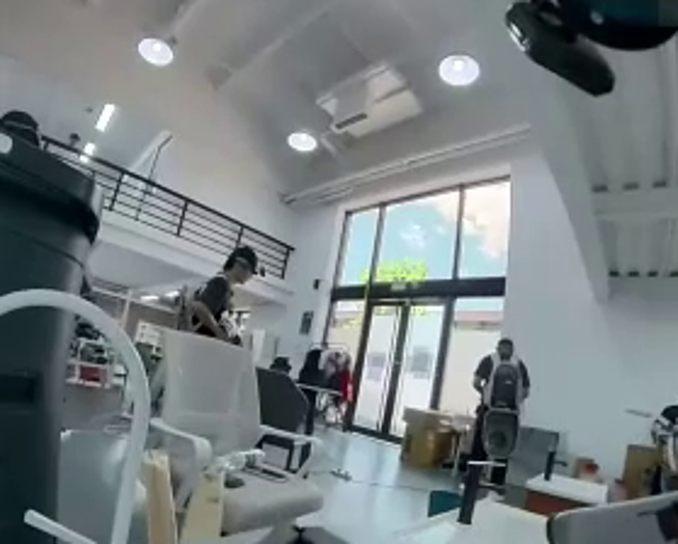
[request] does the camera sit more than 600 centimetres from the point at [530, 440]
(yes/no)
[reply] no
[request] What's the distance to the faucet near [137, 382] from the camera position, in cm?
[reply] 29 centimetres
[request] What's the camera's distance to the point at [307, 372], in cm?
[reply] 580 centimetres
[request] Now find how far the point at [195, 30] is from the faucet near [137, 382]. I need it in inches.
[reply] 232 inches
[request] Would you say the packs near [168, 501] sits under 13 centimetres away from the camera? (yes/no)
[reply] no
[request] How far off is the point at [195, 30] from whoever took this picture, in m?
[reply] 4.66 metres
